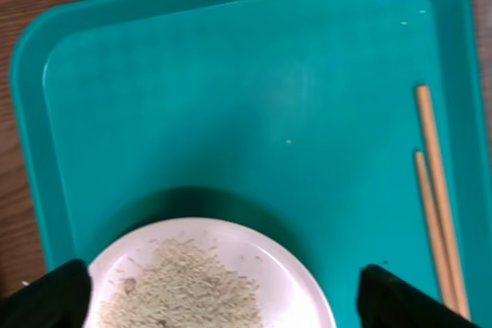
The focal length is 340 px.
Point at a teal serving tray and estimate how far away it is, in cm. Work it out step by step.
Location: (214, 89)
Edges: (27, 168), (488, 150)
Size in the image = √((488 - 27)² + (168 - 150)²) = 461 px
Actual size ≈ 30.3 cm
Depth = focal length · actual size / size in the image = 340 · 30.3 / 461 = 22.3 cm
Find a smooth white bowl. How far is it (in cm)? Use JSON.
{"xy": [298, 316], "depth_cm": 22.7}
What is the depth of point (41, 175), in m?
0.234
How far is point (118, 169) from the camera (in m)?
0.242
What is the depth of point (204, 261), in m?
0.231
